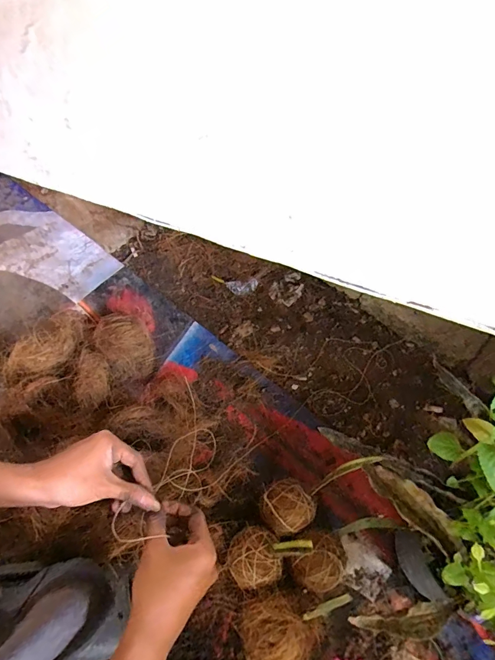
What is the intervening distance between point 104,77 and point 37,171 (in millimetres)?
197

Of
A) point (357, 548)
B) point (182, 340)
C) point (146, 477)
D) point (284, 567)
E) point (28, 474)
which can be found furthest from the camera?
point (182, 340)

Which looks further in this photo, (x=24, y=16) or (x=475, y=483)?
(x=24, y=16)

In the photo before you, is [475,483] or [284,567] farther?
[284,567]

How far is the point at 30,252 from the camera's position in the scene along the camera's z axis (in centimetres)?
74.3

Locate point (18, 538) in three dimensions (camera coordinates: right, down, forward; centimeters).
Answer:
(-32.3, 29.6, 49.3)

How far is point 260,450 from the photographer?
57.5 cm

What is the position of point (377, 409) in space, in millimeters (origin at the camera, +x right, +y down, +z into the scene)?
(217, 138, 654)

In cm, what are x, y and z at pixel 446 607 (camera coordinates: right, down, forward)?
(19.9, 28.0, 38.3)

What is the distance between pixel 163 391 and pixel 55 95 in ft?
1.486

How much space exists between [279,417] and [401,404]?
0.702ft

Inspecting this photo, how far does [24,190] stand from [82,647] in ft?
2.832

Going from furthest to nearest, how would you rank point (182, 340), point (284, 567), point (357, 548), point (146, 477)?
1. point (182, 340)
2. point (357, 548)
3. point (284, 567)
4. point (146, 477)

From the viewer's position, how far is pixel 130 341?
595mm

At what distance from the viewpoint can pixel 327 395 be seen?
660mm

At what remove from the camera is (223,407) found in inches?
23.83

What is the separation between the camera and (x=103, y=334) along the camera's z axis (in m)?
0.591

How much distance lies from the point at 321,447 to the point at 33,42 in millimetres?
724

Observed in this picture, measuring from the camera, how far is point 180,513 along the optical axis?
380mm

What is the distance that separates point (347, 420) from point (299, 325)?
7.59 inches

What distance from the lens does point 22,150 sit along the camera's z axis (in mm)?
607

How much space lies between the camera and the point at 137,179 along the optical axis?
50.7 cm

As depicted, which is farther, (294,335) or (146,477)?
(294,335)
